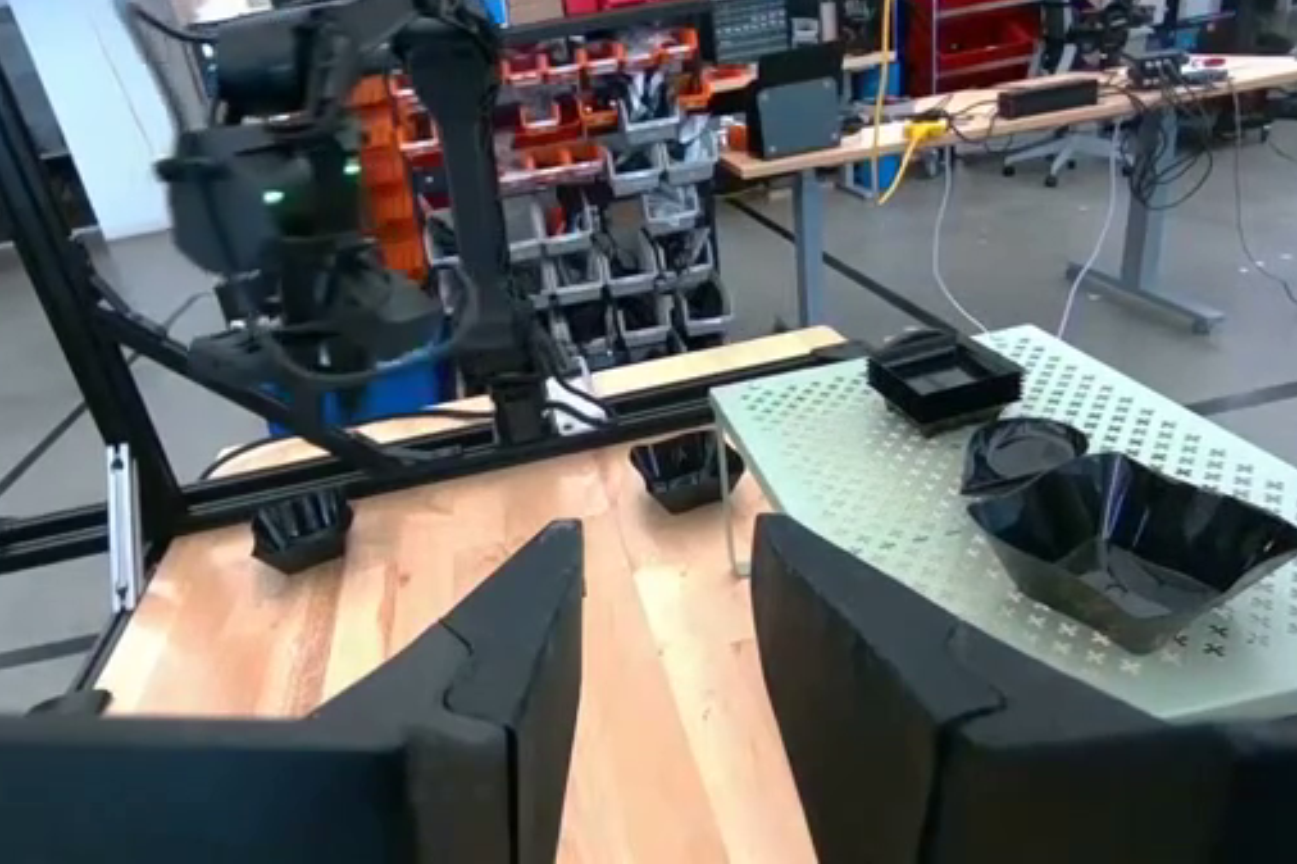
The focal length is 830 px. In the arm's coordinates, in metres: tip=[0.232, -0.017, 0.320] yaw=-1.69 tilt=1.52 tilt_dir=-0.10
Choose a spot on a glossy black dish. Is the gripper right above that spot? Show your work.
Glossy black dish: pixel (1126, 547)
Spot straight below the gripper: below the image
Offset right in the image: about 0.196 m
Offset up in the image: about 0.209 m
Image right, in the arm's axes = (cos(yaw), sin(yaw)) = (cos(-1.69), sin(-1.69)) = (-0.119, -0.993)
Image up, in the arm's axes = (-sin(yaw), cos(yaw)) = (0.993, -0.119)
Move = offset right * image right + offset up * image up = 0.196 * (-0.119, -0.993) + 0.209 * (0.993, -0.119) = (0.184, -0.219) m
Target = tip + move = (0.232, -0.017) + (0.184, -0.219) = (0.416, -0.236) m
Distance to move = sqrt(0.184^2 + (-0.219)^2) = 0.286 m
Lined up (within 0.02 m)? 0.286 >= 0.02, so no
